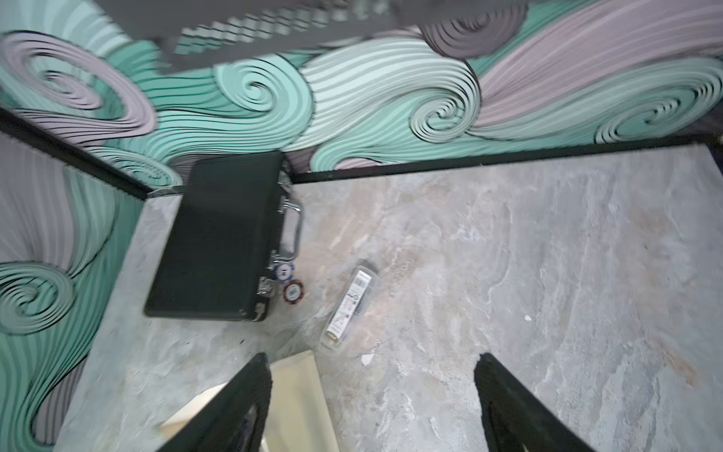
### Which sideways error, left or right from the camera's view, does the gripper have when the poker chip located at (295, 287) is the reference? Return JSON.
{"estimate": "right"}

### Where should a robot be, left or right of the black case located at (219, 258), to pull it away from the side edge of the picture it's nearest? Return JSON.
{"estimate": "right"}

